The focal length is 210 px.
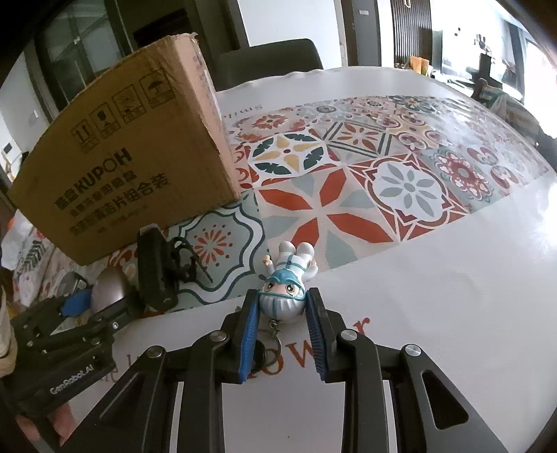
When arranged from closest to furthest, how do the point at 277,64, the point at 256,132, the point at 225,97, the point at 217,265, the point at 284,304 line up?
1. the point at 284,304
2. the point at 217,265
3. the point at 256,132
4. the point at 225,97
5. the point at 277,64

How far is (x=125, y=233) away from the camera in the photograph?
0.170m

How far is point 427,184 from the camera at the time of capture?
0.165 metres

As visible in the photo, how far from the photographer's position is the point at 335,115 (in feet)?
0.868

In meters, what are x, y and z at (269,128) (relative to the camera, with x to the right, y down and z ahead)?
(-0.017, -0.152, 0.265)

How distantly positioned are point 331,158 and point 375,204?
0.074 meters

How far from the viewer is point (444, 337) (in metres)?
0.095

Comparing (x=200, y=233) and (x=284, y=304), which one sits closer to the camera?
(x=284, y=304)

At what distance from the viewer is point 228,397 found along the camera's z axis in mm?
100

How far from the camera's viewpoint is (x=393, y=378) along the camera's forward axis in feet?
0.197

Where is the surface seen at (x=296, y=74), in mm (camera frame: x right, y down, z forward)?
(38, -445, 453)

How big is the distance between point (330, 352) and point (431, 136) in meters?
0.294

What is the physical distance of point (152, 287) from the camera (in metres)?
0.122

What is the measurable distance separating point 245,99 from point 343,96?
0.200m

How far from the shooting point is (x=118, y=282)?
5.16 inches

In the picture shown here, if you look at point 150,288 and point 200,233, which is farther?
point 200,233

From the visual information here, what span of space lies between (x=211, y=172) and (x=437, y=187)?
20.2 cm

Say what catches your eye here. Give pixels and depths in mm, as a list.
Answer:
- dark chair (268, 59): 552 mm
- patterned tablecloth (400, 188): 167 mm
